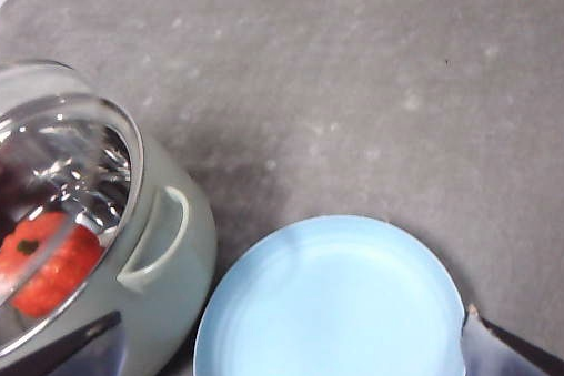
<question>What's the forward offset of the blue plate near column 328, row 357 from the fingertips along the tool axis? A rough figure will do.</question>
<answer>That'd be 0.20 m.</answer>
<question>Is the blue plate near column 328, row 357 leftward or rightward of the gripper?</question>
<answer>Right!</answer>
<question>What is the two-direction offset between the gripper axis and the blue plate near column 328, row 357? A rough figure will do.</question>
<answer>Move 0.03 m to the right and 0.15 m down.</answer>
